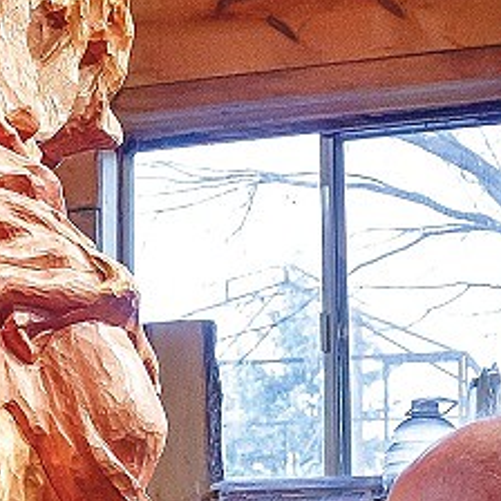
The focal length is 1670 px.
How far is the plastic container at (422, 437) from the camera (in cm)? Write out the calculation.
Opposite edges: (382, 471), (454, 403)
True size ≈ 16.0 cm
Apparent size = √((454 − 382)² + (471 − 403)²) = 99 px
Distance = focal length × true size / apparent size = 1670 × 16.0 / 99 = 269.9 cm
